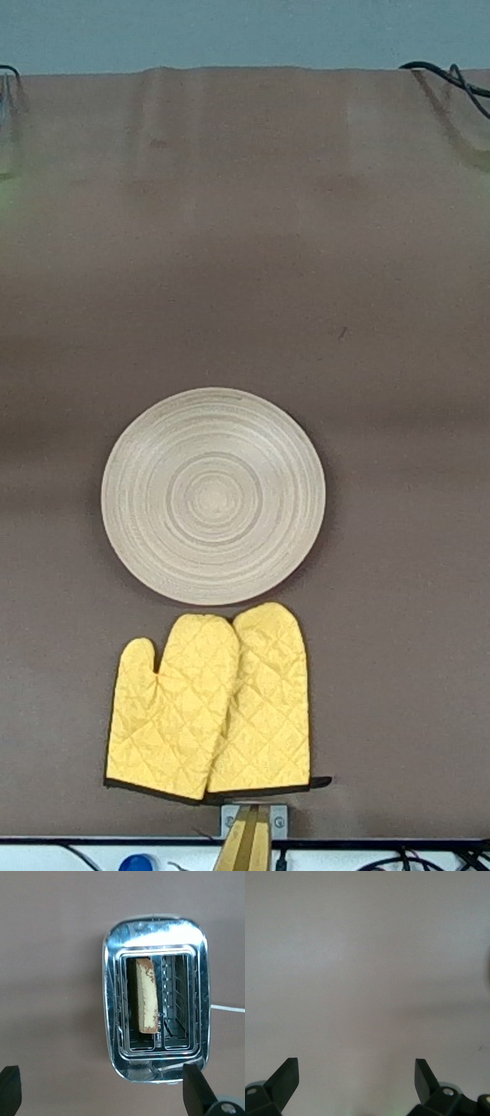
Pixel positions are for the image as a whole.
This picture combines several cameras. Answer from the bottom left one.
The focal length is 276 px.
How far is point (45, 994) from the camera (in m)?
0.588
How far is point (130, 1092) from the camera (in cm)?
60.7
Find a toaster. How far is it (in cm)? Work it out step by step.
Position in the image: (158, 934)
Edges: (153, 914), (160, 1082)
Apparent size = √((160 - 153)² + (1082 - 914)²) = 168 px
True size ≈ 25.1 cm
Distance from the camera = focal length × true size / apparent size = 276 × 25.1 / 168 = 41.2 cm
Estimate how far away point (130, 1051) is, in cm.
41.1
